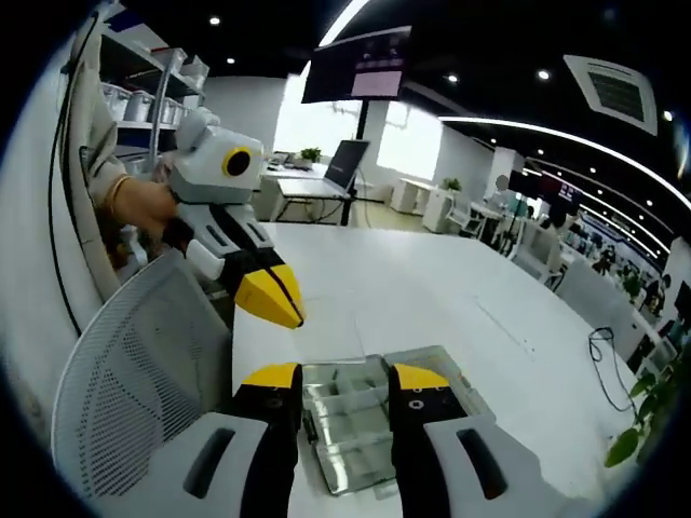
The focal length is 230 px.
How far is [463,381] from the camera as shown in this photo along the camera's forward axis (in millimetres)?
271

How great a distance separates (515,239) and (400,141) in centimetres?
324.8

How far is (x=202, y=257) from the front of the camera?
137mm

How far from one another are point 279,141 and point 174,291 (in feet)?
15.324

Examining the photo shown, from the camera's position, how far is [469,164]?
5.085m

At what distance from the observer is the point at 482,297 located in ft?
1.866

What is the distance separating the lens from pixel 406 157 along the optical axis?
475.5 cm

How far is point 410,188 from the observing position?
4452 mm

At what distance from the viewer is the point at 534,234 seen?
152.4 centimetres

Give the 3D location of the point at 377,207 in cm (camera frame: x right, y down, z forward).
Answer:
(66.7, -120.1, 475.0)

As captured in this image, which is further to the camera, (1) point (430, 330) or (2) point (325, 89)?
(2) point (325, 89)

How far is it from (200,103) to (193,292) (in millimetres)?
3735

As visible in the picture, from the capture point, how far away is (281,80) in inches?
133.73

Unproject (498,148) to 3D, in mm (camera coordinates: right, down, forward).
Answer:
(3875, -2944, 4311)

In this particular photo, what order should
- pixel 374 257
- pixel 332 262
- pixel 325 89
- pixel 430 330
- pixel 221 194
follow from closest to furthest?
pixel 221 194
pixel 430 330
pixel 332 262
pixel 374 257
pixel 325 89

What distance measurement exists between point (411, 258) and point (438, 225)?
3299 millimetres

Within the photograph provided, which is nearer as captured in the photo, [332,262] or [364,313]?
[364,313]
